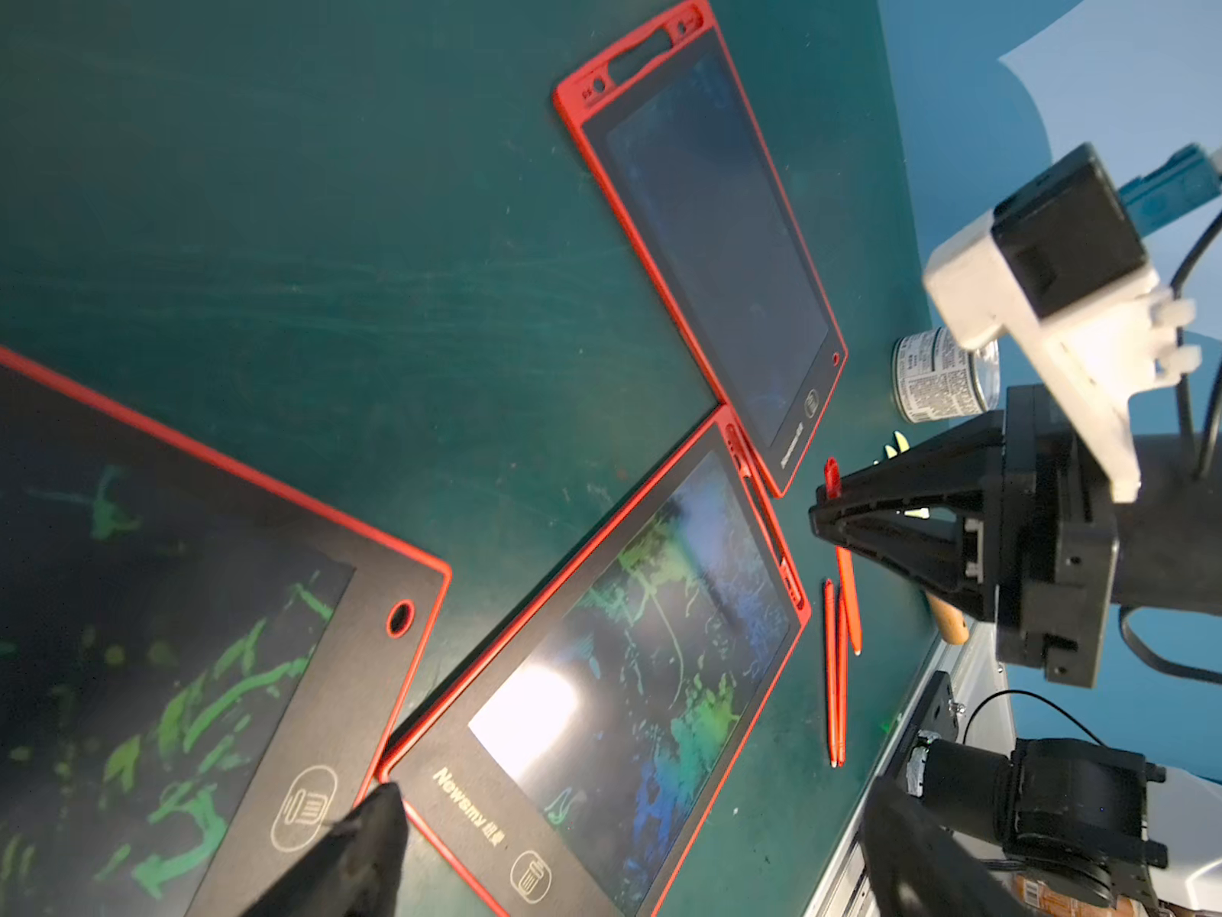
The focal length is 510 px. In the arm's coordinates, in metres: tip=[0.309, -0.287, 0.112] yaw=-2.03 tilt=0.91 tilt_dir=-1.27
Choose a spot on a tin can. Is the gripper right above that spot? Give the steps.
Tin can: at (938, 378)
Going straight down, the gripper lands at: (433, 685)
Offset right in the image ≈ 0.380 m
Offset up in the image ≈ 0.166 m
Image right, in the arm's axes = (cos(yaw), sin(yaw)) = (cos(-2.03), sin(-2.03)) = (-0.443, -0.896)
Image up, in the arm's axes = (-sin(yaw), cos(yaw)) = (0.896, -0.443)
Move = offset right · image right + offset up · image up = 0.380 · (-0.443, -0.896) + 0.166 · (0.896, -0.443) = (-0.020, -0.414) m
Target = tip + move = (0.309, -0.287) + (-0.020, -0.414) = (0.289, -0.701) m
Length of the move = √((-0.020)² + (-0.414)²) = 0.414 m
Lined up (within 0.02 m)? 0.414 ≥ 0.02, so no
